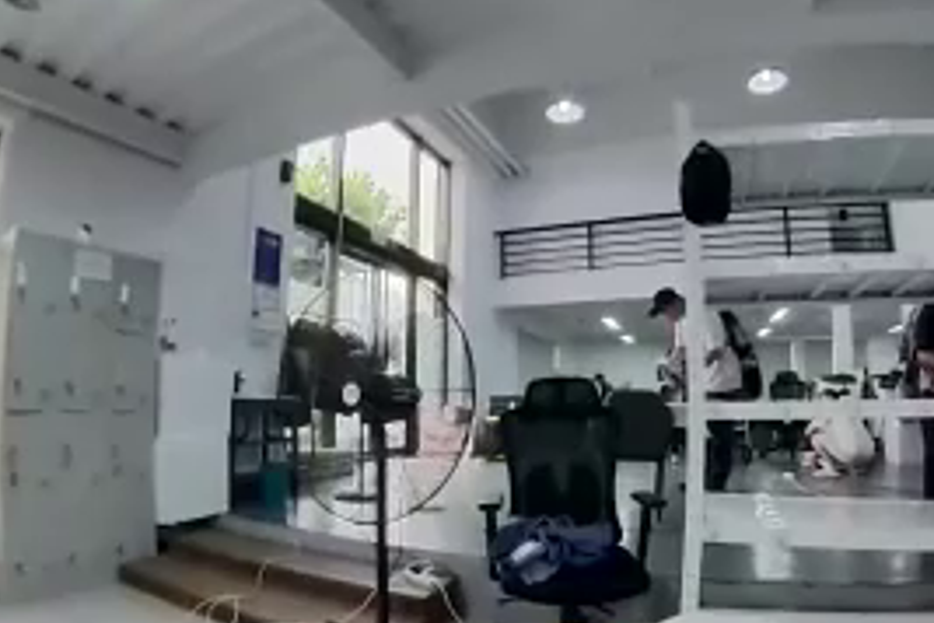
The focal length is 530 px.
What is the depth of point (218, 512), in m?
3.30
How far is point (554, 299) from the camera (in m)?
7.14
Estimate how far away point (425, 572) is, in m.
2.47
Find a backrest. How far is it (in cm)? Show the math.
Pixel: (557, 449)
Edge pixels: (508, 463), (613, 463)
Span in pixels = 613 - 508 = 105 px
Actual span ≈ 45.4 cm
Distance from the camera = focal length × actual span / span in pixels = 530 × 45.4 / 105 = 229.2 cm
